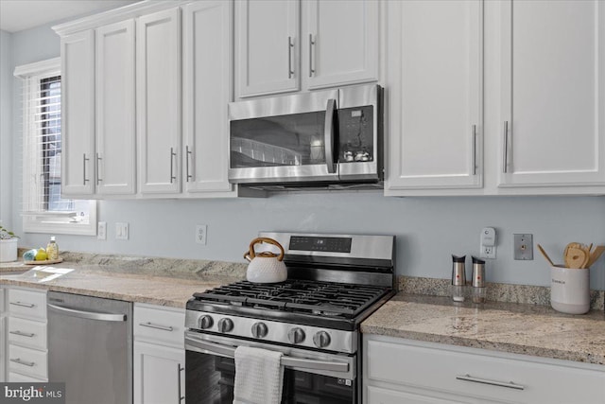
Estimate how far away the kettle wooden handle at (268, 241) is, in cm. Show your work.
Edges: (244, 254), (284, 255)
Physical size ≈ 20.7 cm
Size in pixels = √((284 - 244)² + (255 - 254)²) = 40 px
Focal length ≈ 450 px
Depth = focal length × physical size / size in pixels = 450 × 20.7 / 40 = 232.9 cm
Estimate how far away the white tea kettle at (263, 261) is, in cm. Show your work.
Edges: (265, 237), (265, 283)
Physical size ≈ 23.0 cm
Size in pixels = 283 - 237 = 46 px
Depth = focal length × physical size / size in pixels = 450 × 23.0 / 46 = 225.0 cm
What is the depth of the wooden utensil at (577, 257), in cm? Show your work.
Edges: (564, 257), (588, 257)
Physical size ≈ 9.5 cm
Size in pixels = 588 - 564 = 24 px
Depth = focal length × physical size / size in pixels = 450 × 9.5 / 24 = 178.1 cm
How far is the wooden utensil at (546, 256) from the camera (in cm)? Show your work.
Edges: (537, 243), (553, 266)
Physical size ≈ 11.5 cm
Size in pixels = √((553 - 537)² + (266 - 243)²) = 28 px
Depth = focal length × physical size / size in pixels = 450 × 11.5 / 28 = 184.8 cm
